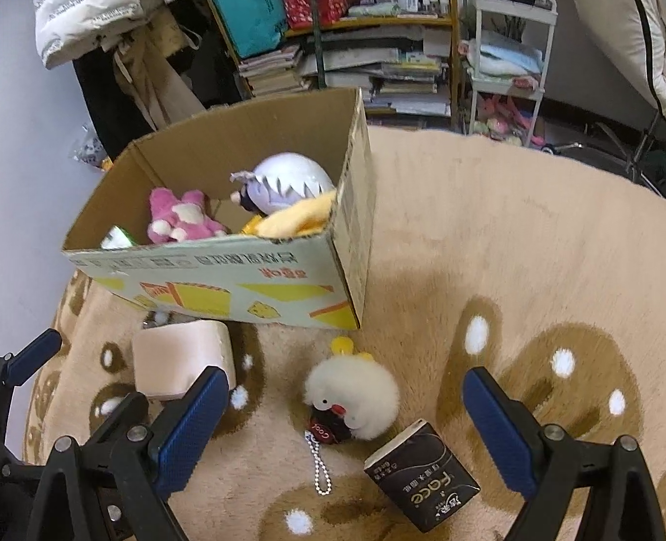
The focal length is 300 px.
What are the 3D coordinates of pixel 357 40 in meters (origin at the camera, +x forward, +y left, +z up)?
(0.725, -0.066, 0.704)

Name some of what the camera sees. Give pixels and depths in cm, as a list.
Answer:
- fluffy toy [352,394]: 16.8 cm

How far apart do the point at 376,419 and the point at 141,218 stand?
0.296 metres

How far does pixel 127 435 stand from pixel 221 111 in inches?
9.54

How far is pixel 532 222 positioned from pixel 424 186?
0.109 m

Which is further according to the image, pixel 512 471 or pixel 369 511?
pixel 369 511

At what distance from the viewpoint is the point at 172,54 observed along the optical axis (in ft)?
2.265

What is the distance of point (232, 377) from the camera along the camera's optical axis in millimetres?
200

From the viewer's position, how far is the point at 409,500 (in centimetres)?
13.3

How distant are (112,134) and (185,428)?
1082 mm

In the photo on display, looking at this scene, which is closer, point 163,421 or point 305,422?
point 163,421

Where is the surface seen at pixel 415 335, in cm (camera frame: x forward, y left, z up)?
(20.8, -5.9, -4.7)

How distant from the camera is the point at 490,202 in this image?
251 millimetres

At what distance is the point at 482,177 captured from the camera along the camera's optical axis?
0.269m

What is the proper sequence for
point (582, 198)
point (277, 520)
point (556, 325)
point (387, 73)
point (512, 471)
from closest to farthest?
1. point (512, 471)
2. point (277, 520)
3. point (556, 325)
4. point (582, 198)
5. point (387, 73)

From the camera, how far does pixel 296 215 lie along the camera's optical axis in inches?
6.29

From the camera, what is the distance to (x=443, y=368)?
19.2cm

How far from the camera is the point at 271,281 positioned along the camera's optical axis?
6.32 inches
